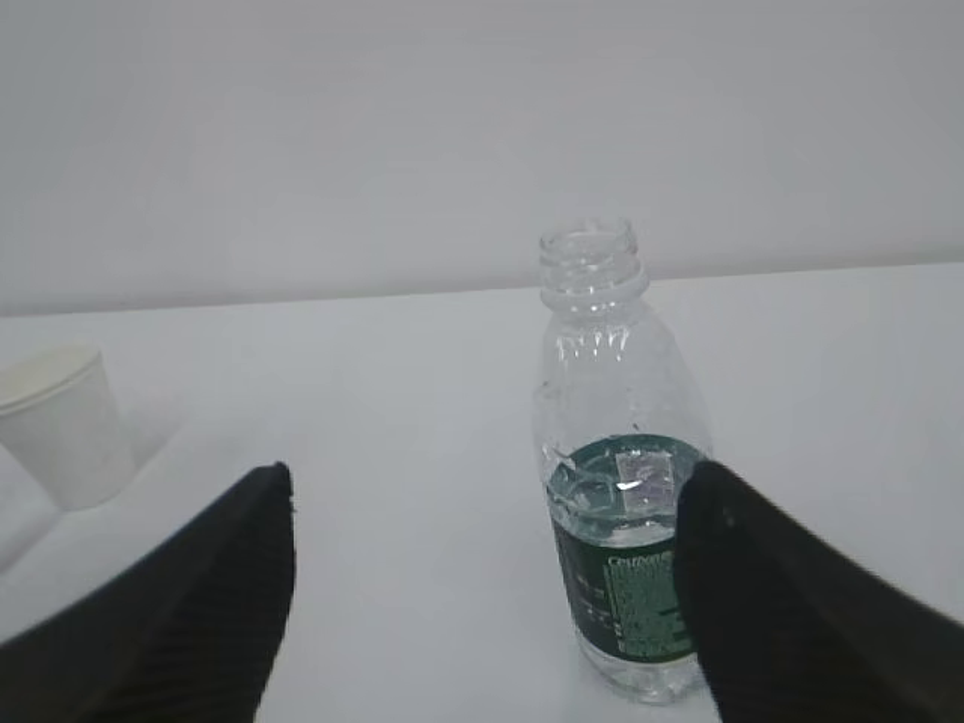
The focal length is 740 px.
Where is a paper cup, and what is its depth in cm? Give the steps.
Location: (62, 430)
Opposite edges: (37, 357), (84, 507)
Apparent span = √((84 - 37)² + (507 - 357)²) = 157 px
Physical span ≈ 9.6 cm
Depth = focal length · physical span / apparent span = 740 · 9.6 / 157 = 45.2 cm
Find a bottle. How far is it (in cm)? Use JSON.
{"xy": [621, 430], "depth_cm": 22.7}
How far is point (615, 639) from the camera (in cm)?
25.3
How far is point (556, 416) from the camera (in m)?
0.233
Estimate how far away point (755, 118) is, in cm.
50.8
